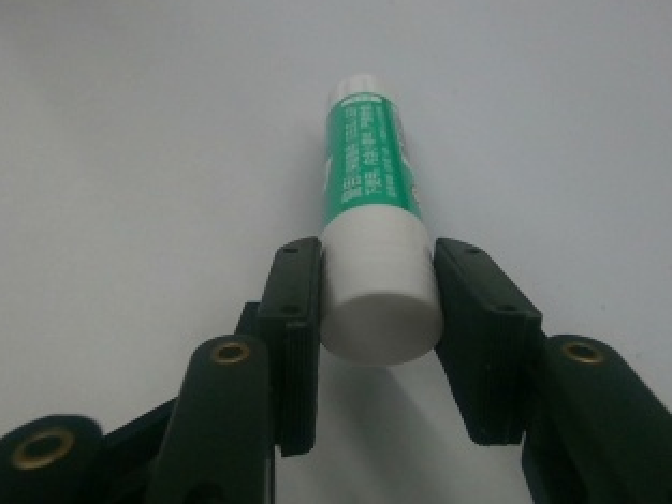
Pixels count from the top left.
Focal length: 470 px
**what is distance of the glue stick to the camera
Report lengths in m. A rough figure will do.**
0.08

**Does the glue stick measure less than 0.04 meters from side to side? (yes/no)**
yes

